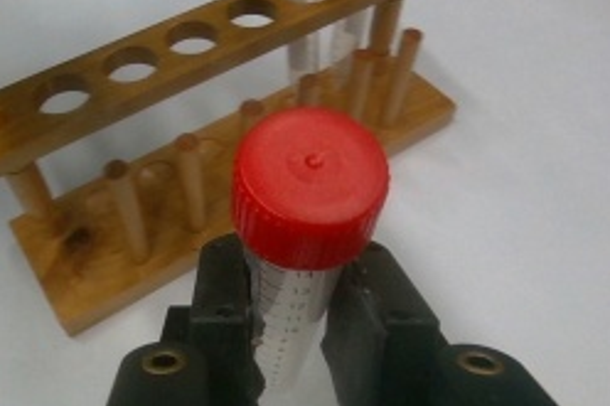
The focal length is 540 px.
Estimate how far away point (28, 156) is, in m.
0.195
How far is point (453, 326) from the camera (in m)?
0.239
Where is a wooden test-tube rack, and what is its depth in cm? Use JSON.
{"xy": [87, 252], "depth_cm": 24.9}
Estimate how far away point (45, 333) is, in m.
0.243
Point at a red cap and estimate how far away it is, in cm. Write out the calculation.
Position in the image: (308, 183)
Edge pixels: (304, 269), (315, 109)
Size in the image = √((315 − 304)² + (269 − 109)²) = 160 px
Real size ≈ 2.1 cm
Distance from the camera = focal length × real size ÷ size in the image = 540 × 2.1 ÷ 160 = 7.1 cm
